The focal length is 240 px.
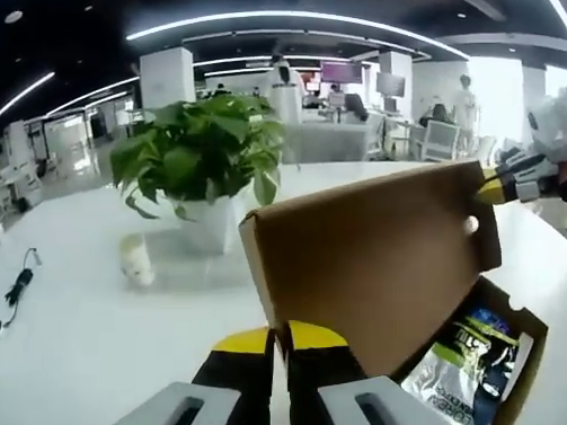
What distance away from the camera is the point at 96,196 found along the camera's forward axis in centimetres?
80.9

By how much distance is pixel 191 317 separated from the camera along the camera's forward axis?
318 mm

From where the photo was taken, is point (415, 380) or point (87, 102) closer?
point (415, 380)

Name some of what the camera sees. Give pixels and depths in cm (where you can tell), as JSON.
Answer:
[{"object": "small white cup", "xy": [135, 259], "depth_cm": 34.1}, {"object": "big white table", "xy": [72, 343]}, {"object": "green potted plant", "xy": [202, 157], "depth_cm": 34.7}, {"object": "brown cardboard shoe box", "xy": [489, 388]}, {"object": "black cable", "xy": [14, 292]}]

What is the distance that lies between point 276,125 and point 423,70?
6.82m

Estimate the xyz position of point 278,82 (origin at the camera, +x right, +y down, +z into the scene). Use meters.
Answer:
(-0.039, -1.463, 2.421)

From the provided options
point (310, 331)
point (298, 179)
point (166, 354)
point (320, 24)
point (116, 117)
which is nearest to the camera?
point (310, 331)

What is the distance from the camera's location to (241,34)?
13.948ft

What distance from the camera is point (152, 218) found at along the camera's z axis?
1.492 feet

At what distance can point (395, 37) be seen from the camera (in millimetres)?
4073

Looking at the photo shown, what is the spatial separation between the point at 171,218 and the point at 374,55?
7.00 m

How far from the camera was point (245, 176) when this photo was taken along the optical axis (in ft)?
1.35

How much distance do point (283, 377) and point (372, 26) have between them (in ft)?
18.81

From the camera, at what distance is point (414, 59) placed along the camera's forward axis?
4929 mm

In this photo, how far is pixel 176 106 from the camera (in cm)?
33.6

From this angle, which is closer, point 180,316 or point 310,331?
point 310,331

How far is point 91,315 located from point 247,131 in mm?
404

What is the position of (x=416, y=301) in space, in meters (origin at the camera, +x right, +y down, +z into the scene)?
(0.114, 0.074, 0.171)
